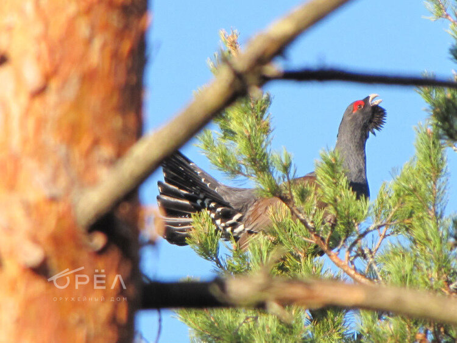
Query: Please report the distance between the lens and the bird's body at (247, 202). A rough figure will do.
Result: About 278 cm from the camera.
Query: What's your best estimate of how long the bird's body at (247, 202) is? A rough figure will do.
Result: Somewhere around 76 cm.
